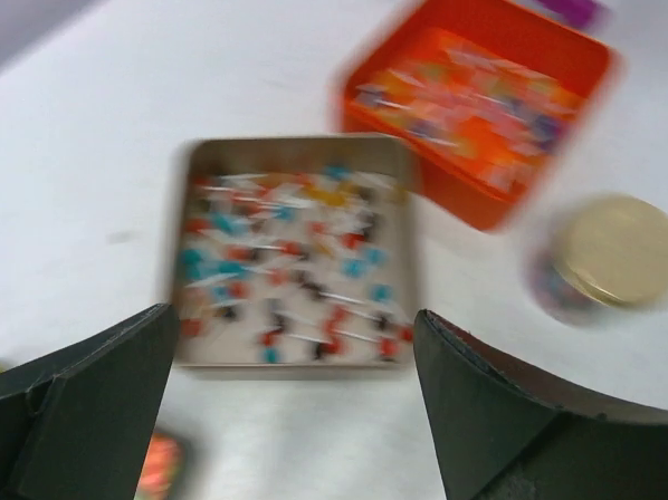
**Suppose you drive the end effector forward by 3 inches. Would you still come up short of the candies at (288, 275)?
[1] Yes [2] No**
1

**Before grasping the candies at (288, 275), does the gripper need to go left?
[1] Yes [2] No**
1

